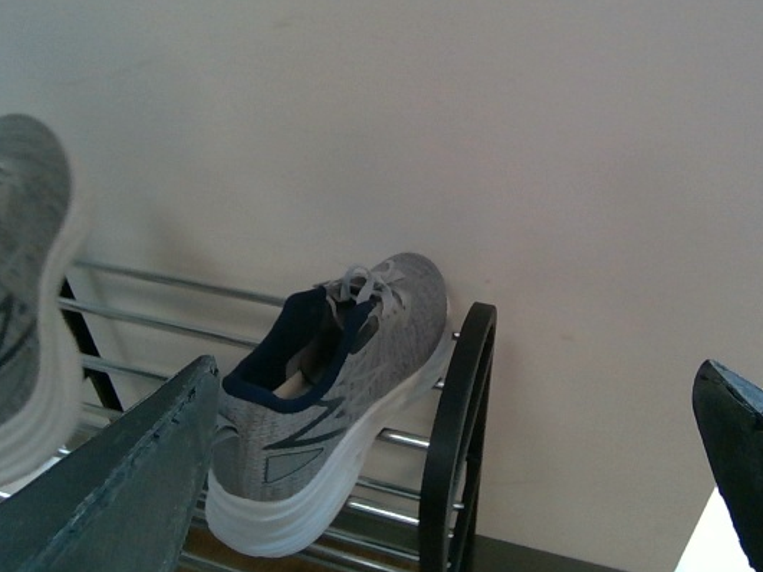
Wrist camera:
| remaining stroke from the gripper tips to the held shoe seen at <9, 328> | 179 millimeters |
| the held shoe seen at <9, 328> left/right from fingers | Left 236 millimeters |
